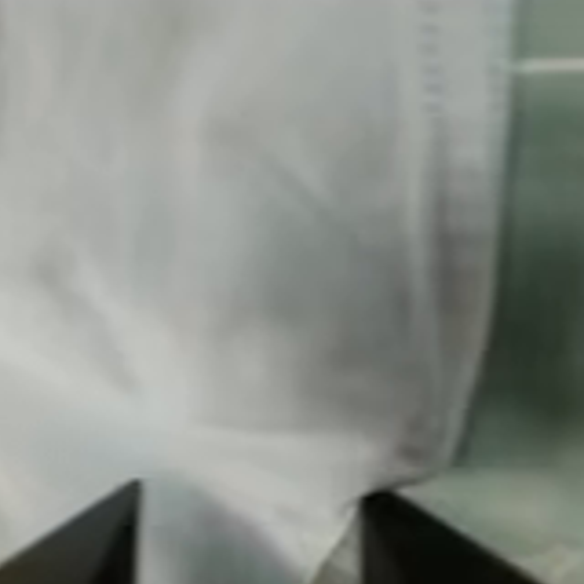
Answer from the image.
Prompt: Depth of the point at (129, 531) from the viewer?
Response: About 7 inches

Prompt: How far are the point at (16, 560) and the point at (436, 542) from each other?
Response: About 3 inches

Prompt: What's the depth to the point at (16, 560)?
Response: About 6 inches

